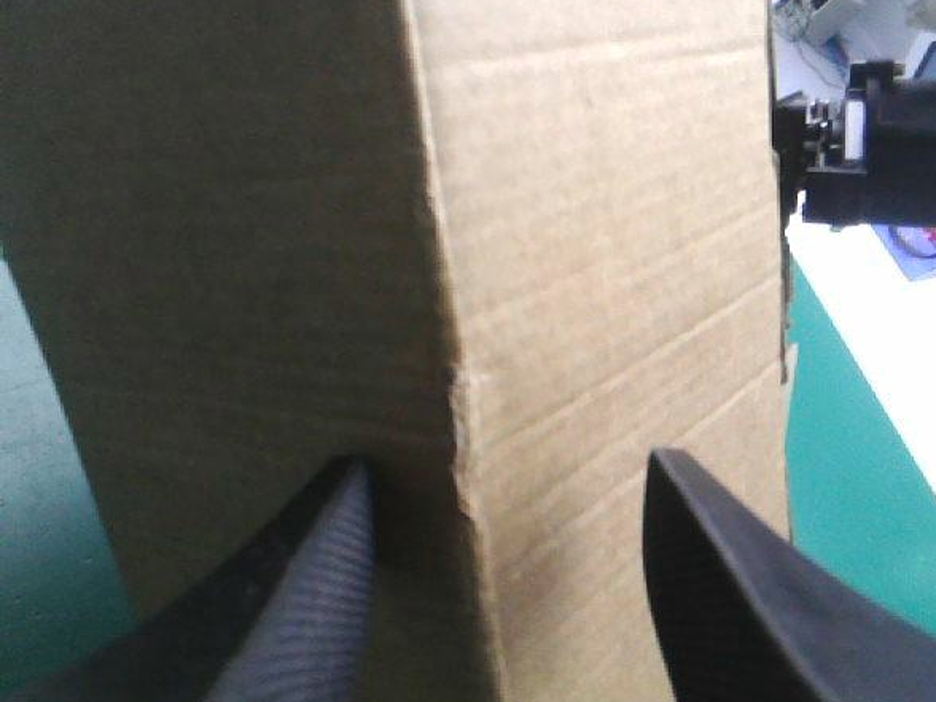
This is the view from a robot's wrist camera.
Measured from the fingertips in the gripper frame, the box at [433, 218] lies 1.1 cm left, 4.6 cm up and 0.3 cm back.
